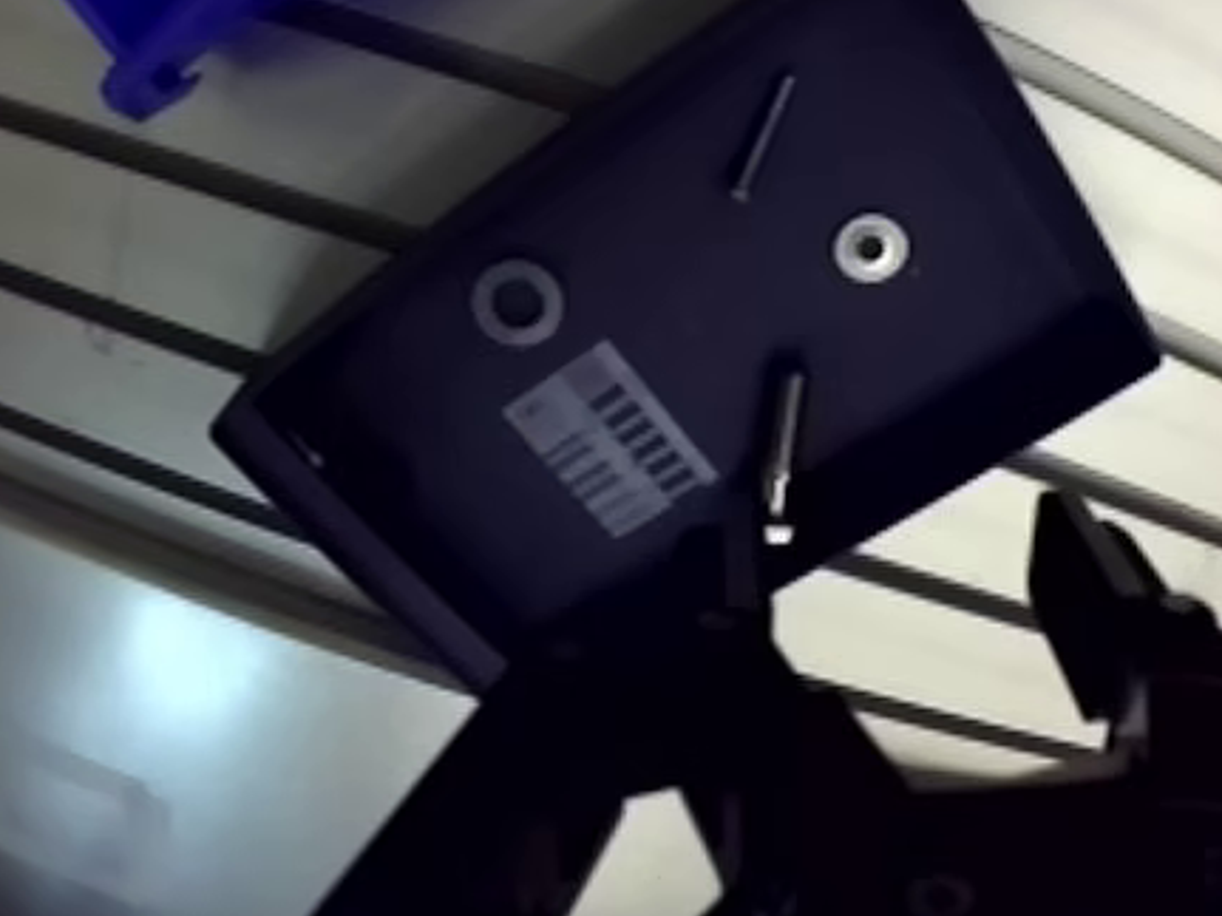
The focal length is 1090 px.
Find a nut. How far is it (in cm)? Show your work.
Location: (871, 245)
Opposite edges: (834, 248), (908, 248)
Size in pixels = 908 − 834 = 74 px
Real size ≈ 1.8 cm
Distance = focal length × real size / size in pixels = 1090 × 1.8 / 74 = 26.5 cm
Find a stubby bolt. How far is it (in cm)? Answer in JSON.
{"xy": [781, 449], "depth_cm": 27.9}
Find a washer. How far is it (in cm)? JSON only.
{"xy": [514, 307], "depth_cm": 27.0}
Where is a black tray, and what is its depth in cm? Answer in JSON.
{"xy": [962, 222], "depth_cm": 26.0}
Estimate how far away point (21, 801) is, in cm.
36.4
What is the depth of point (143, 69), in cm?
17.5
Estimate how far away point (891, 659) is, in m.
0.336
